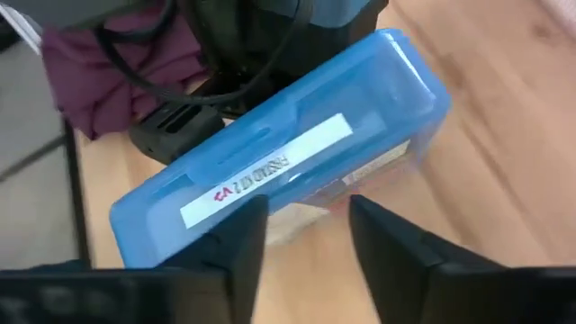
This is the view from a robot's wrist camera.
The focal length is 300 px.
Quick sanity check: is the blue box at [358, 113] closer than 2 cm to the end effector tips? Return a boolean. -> false
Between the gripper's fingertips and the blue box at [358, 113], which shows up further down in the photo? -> the gripper's fingertips
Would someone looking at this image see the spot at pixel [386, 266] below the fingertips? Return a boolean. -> true
